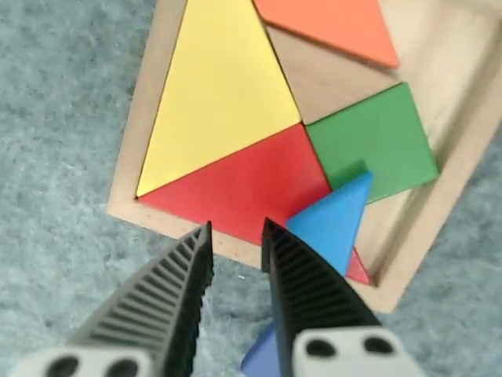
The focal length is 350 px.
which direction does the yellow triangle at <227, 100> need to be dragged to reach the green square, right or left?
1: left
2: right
2: right
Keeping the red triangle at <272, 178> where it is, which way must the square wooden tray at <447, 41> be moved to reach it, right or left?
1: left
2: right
1: left
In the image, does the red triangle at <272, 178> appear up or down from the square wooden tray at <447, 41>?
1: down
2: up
1: down
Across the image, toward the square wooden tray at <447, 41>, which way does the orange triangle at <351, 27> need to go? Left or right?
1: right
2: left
1: right
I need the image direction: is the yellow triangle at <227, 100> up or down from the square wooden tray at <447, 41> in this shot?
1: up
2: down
2: down
